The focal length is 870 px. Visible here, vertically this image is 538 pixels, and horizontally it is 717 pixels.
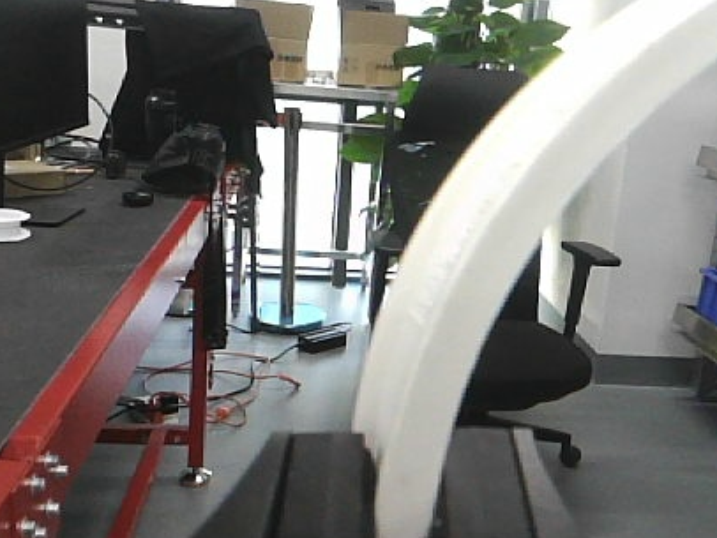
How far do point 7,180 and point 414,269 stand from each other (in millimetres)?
1752

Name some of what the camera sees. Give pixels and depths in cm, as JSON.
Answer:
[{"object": "black office chair", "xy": [520, 360], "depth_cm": 207.8}, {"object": "monitor", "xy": [30, 32], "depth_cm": 151.1}, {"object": "PVC pipe", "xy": [422, 350], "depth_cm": 9.3}]

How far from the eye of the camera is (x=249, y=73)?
2250 mm

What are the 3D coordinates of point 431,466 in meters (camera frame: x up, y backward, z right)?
(-0.021, -0.096, 0.008)

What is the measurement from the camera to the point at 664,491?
2299 mm

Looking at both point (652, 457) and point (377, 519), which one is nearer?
point (377, 519)

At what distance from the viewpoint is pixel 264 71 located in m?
2.263

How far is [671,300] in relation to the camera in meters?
2.838

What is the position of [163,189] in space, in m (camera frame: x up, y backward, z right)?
(0.177, -1.945, -0.430)

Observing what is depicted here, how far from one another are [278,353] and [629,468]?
1.189 m

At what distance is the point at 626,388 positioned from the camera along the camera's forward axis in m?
2.909

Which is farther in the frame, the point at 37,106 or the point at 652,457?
the point at 652,457

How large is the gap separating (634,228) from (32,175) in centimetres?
182.8

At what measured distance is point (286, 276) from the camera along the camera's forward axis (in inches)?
123.60

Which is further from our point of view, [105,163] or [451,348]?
[105,163]

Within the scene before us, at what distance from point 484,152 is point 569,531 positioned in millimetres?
43

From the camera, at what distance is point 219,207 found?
2.070 m

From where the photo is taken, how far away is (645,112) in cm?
9.1
